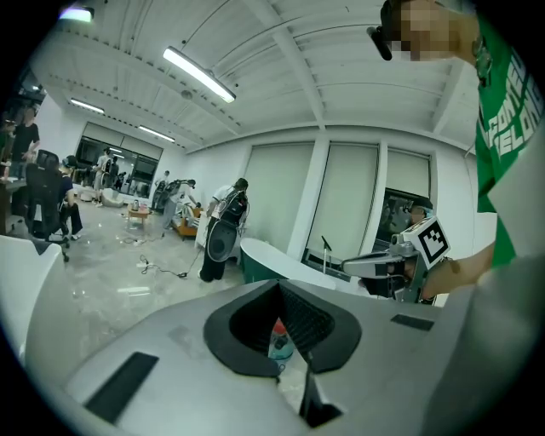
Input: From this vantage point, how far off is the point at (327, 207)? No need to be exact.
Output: 191cm
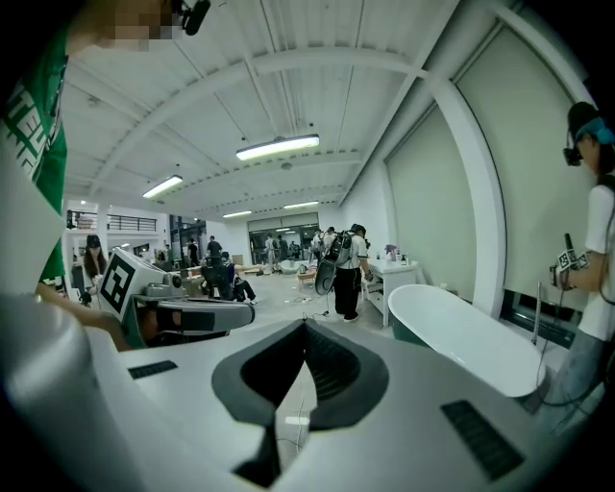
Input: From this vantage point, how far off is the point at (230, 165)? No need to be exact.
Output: 247cm
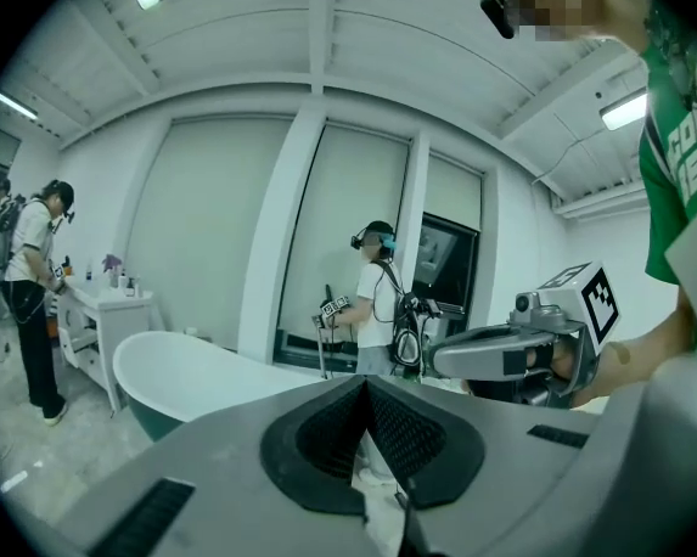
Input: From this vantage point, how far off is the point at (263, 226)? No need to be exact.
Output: 118cm
